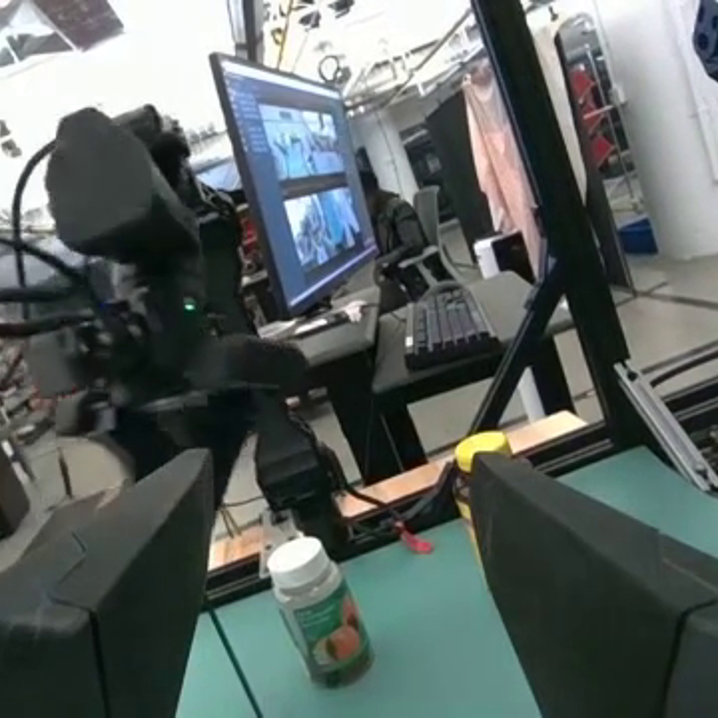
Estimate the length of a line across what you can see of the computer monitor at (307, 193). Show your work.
Physical span ~ 40.9 cm
Edge pixels: (273, 71), (334, 290)
Span in the image = sqrt((334 - 273)**2 + (290 - 71)**2) = 227 px
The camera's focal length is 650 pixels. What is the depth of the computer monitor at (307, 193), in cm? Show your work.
Distance from the camera = focal length * physical span / span in the image = 650 * 40.9 / 227 = 117.1 cm
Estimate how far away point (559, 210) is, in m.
0.657
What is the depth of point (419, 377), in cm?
105.8
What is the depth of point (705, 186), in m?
3.598
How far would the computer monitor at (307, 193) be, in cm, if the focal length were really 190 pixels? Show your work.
Distance from the camera = focal length * physical span / span in the image = 190 * 40.9 / 227 = 34.2 cm
